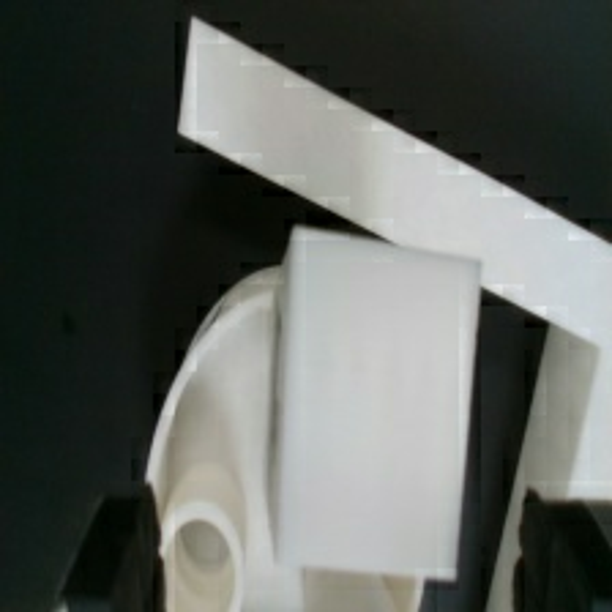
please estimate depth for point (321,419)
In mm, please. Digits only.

76

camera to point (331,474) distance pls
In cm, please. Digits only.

7.7

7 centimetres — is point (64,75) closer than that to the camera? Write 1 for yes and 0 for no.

0

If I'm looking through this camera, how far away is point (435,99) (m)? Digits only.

0.167

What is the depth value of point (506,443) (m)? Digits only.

0.187

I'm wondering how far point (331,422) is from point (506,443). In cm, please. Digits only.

13.9

